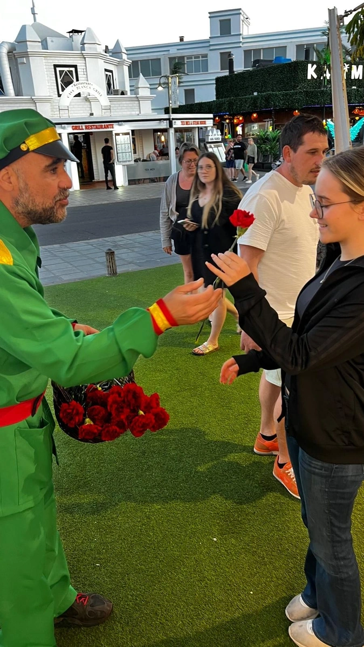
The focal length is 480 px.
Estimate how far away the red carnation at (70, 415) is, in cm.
199.1
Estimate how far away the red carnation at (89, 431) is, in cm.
194.1
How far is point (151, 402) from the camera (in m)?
1.97
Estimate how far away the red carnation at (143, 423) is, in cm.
190.7
